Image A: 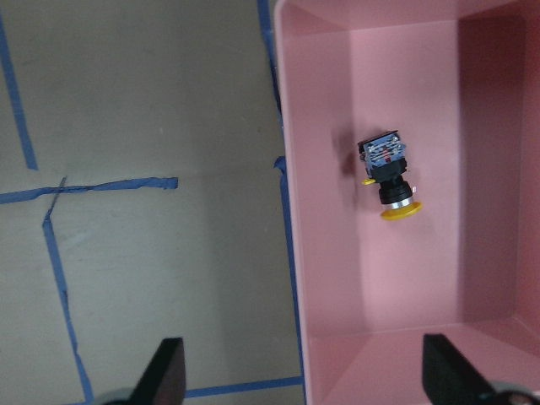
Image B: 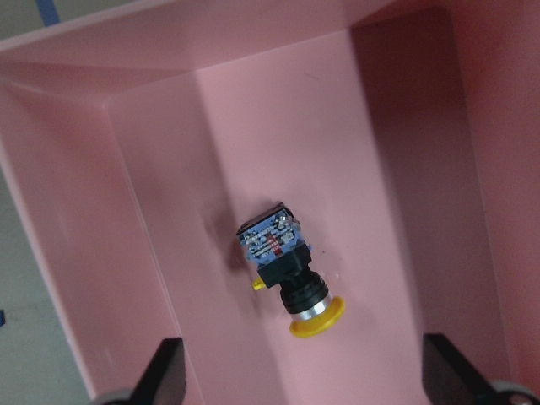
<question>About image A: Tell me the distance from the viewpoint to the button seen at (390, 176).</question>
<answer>Maybe 347 mm.</answer>
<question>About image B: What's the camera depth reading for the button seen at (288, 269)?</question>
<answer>Roughly 229 mm.</answer>
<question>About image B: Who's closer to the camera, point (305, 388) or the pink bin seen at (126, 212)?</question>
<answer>Closer: the pink bin seen at (126, 212)</answer>
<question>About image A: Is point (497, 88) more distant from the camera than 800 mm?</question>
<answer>no</answer>
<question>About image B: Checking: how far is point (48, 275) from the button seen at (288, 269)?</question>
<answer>I get 123 mm.</answer>
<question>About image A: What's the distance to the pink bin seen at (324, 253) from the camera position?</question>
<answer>It's roughly 392 mm from the lens.</answer>
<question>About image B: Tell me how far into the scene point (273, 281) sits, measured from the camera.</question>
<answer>It's 230 mm away.</answer>
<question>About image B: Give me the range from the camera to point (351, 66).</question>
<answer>Roughly 239 mm from the viewpoint.</answer>
